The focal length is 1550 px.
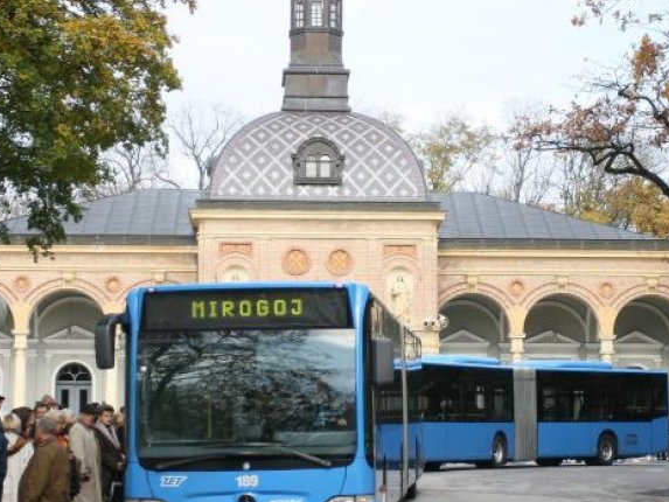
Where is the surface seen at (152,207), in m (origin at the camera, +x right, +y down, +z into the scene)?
(-6.93, -1.67, 58.99)

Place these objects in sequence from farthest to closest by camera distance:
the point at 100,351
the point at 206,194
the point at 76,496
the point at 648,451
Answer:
the point at 206,194, the point at 648,451, the point at 76,496, the point at 100,351

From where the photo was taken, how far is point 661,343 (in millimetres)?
59510

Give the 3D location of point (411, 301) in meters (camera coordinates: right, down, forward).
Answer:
(2.68, 1.76, 53.93)

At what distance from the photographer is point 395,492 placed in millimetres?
18002

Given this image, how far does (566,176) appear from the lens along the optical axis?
67775 mm

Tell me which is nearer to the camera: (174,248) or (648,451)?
(648,451)

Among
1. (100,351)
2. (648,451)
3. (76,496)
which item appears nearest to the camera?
(100,351)

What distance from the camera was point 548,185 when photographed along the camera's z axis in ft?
225

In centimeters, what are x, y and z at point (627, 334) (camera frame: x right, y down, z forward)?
(1120, 319, 5932)

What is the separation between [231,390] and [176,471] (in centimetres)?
88

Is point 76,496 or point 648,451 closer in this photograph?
point 76,496

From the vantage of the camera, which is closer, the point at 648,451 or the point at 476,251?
the point at 648,451

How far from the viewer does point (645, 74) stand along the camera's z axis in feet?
78.2

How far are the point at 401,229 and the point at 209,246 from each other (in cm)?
669

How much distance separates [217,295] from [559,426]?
24767mm

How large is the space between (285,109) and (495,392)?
77.6 feet

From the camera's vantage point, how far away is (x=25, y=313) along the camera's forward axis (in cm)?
5469

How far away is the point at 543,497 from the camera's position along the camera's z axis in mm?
24734

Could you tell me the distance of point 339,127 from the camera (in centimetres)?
5511

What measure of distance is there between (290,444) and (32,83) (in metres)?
6.79

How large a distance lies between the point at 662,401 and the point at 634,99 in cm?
1804

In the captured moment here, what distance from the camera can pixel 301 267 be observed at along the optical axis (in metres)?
54.0
